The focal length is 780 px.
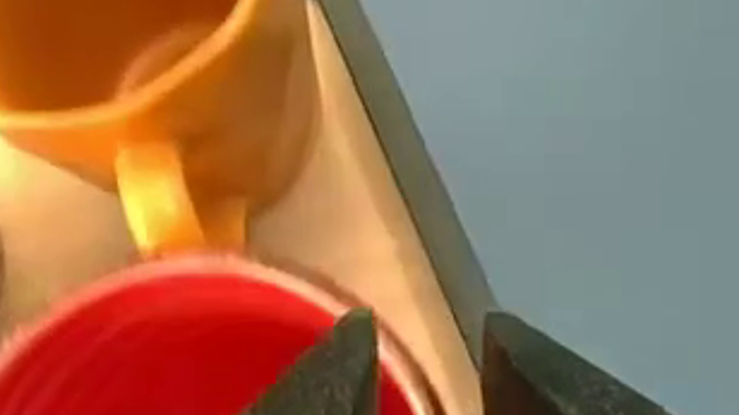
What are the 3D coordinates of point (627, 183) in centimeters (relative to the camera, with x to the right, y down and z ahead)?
(12.6, -1.2, 38.2)

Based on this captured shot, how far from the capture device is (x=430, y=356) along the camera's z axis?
0.220 meters

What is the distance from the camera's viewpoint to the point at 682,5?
0.409m

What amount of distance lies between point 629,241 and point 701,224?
1.38 inches

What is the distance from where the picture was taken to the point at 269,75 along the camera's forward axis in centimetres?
18.6

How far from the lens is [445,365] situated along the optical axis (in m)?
0.219

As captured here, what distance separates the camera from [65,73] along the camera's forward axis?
21.9cm

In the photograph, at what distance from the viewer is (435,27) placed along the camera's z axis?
419 millimetres

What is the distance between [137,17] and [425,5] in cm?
22.1

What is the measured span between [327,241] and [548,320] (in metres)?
0.169

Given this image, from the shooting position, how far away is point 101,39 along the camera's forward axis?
22.9 centimetres

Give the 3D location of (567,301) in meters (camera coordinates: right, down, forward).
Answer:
(0.093, 0.044, 0.367)

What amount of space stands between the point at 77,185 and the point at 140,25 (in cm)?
5.6

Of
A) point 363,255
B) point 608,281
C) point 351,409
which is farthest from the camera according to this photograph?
point 608,281

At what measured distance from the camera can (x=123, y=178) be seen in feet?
0.570

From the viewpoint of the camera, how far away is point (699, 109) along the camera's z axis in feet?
1.279

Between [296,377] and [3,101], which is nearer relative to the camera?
[296,377]

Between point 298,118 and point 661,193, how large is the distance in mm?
230

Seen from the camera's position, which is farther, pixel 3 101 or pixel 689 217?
pixel 689 217

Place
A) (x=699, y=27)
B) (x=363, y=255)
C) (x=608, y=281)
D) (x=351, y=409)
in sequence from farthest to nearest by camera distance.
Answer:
(x=699, y=27) → (x=608, y=281) → (x=363, y=255) → (x=351, y=409)

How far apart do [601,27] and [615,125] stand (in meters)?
0.057

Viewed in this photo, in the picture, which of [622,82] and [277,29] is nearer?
[277,29]

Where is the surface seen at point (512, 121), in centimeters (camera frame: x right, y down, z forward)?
(7.3, -4.4, 39.8)
